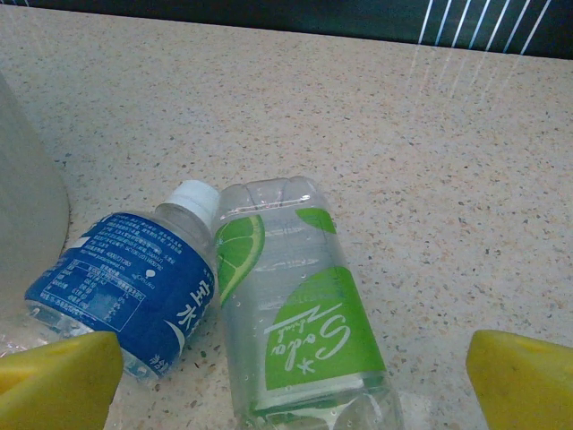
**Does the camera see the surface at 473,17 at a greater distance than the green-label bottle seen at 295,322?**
Yes

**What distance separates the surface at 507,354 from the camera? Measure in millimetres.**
78 millimetres

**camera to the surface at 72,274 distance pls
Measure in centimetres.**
12.6 centimetres

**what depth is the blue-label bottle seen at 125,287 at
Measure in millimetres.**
128 millimetres

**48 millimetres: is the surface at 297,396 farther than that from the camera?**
Yes

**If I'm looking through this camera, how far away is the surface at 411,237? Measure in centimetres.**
21.7 centimetres

